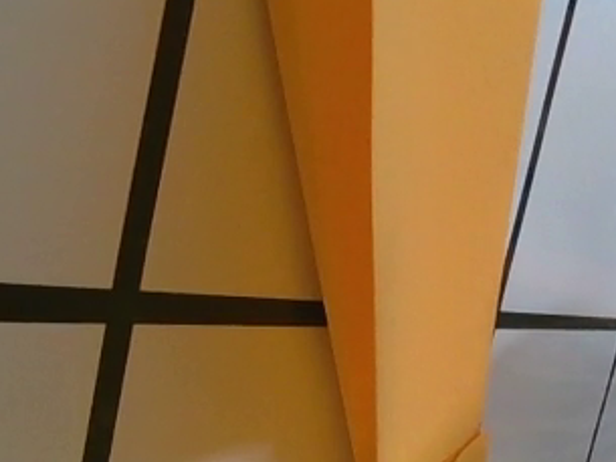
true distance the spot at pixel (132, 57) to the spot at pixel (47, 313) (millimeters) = 28
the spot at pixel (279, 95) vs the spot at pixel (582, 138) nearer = spot at pixel (279, 95)
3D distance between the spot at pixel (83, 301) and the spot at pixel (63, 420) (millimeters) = 14
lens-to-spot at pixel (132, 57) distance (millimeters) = 88
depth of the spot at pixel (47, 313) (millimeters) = 85
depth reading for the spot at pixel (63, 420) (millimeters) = 89
